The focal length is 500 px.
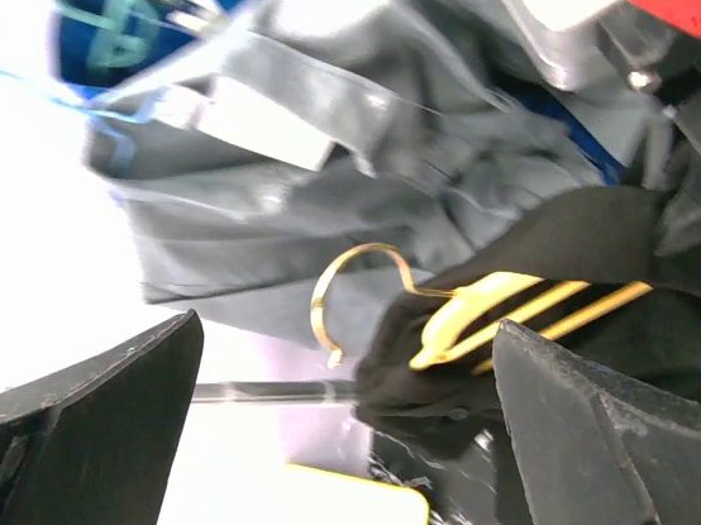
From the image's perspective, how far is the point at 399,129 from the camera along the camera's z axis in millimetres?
372

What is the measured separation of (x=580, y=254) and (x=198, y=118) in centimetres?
26.3

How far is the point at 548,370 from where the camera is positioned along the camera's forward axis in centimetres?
10.5

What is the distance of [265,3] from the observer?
0.958 ft

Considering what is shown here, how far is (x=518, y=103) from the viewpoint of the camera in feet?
1.40

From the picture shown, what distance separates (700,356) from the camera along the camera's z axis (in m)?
0.32

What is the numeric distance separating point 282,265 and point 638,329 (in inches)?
13.12

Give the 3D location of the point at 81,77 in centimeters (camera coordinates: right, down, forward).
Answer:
(-18.4, -12.6, 33.6)

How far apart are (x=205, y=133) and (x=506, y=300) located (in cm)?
24.3

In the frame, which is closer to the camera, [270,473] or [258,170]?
[258,170]

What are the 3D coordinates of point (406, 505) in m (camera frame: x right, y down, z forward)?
(0.076, 0.326, 0.663)

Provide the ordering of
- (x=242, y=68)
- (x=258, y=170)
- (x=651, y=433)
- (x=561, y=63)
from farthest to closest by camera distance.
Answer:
(x=258, y=170) → (x=242, y=68) → (x=561, y=63) → (x=651, y=433)

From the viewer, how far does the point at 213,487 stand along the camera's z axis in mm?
653

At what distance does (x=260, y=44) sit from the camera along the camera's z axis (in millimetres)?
295

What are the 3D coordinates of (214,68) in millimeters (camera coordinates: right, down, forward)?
(-80, -114, 292)

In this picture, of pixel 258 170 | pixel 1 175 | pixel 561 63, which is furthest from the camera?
pixel 1 175

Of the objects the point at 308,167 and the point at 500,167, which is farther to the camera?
the point at 500,167

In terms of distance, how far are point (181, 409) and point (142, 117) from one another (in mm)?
259

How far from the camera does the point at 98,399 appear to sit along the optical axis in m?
0.09

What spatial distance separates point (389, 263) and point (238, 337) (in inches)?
9.03

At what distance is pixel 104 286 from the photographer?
55.8 centimetres

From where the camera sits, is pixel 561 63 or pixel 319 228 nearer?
pixel 561 63

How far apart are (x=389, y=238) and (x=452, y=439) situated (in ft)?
0.99
